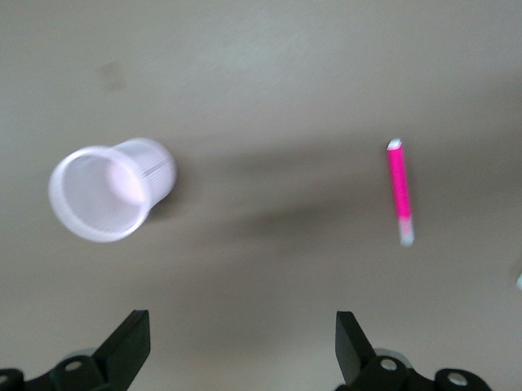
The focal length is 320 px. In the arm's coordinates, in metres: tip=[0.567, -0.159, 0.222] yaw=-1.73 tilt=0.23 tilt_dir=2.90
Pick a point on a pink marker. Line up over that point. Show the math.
Pink marker: at (395, 154)
Going straight down, the gripper lands at: (258, 189)
Gap right in the picture ≈ 0.161 m
Gap up in the picture ≈ 0.043 m
Picture right, in the arm's axes = (cos(yaw), sin(yaw)) = (cos(-1.73), sin(-1.73)) = (-0.159, -0.987)
Picture up, in the arm's axes = (-sin(yaw), cos(yaw)) = (0.987, -0.159)
Move = gap right × picture right + gap up × picture up = 0.161 × (-0.159, -0.987) + 0.043 × (0.987, -0.159) = (0.017, -0.166) m
New position = tip + move = (0.567, -0.159) + (0.017, -0.166) = (0.584, -0.325) m
Distance to move = √(0.017² + (-0.166)²) = 0.167 m
Already lined up (within 0.02 m)? 0.167 ≥ 0.02, so no
